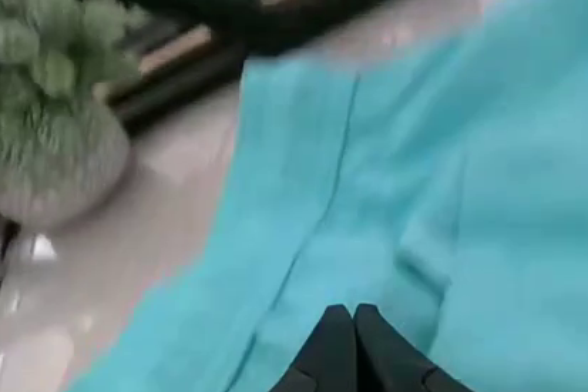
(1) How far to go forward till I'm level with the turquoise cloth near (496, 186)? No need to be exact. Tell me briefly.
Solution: Around 3 inches to go.
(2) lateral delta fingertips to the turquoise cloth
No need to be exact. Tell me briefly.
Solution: Around 2 inches to the right.
